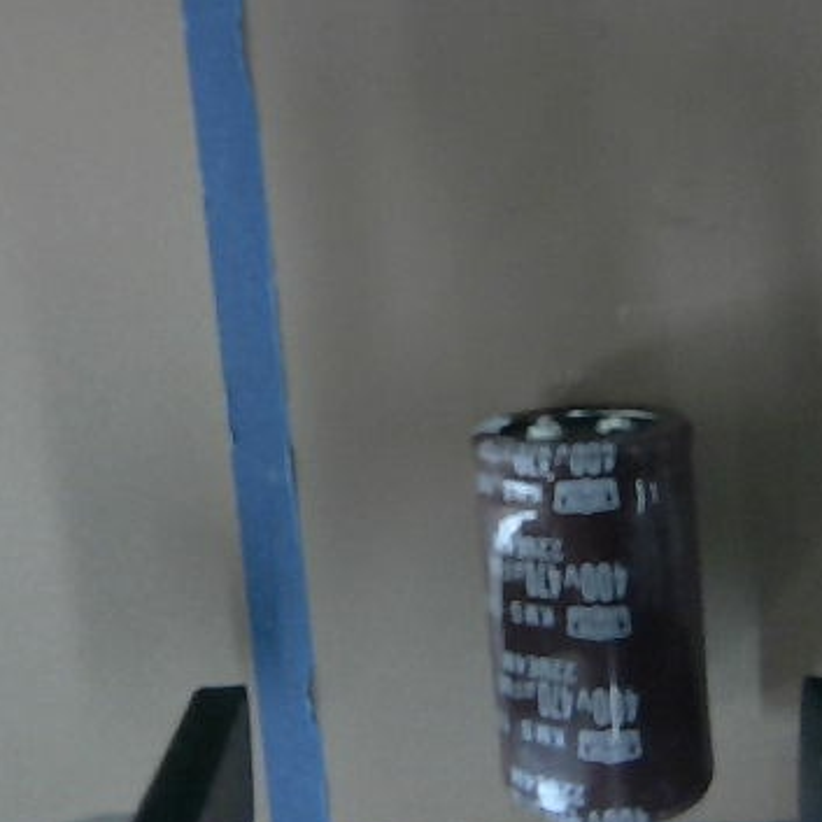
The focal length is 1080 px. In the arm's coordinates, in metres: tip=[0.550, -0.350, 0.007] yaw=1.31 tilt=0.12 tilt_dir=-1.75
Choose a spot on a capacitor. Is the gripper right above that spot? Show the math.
Capacitor: pixel (592, 611)
Where the gripper would land: (518, 723)
Error right in the picture ~ 0.011 m
Error up in the picture ~ 0.026 m
Picture right, in the arm's axes = (cos(yaw), sin(yaw)) = (cos(1.31), sin(1.31)) = (0.258, 0.966)
Picture up, in the arm's axes = (-sin(yaw), cos(yaw)) = (-0.966, 0.258)
Move = error right * picture right + error up * picture up = 0.011 * (0.258, 0.966) + 0.026 * (-0.966, 0.258) = (-0.022, 0.017) m
Target = tip + move = (0.550, -0.350) + (-0.022, 0.017) = (0.528, -0.333) m
Length of the move = sqrt((-0.022)**2 + 0.017**2) = 0.028 m
Lined up (within 0.02 m)? 0.028 >= 0.02, so no
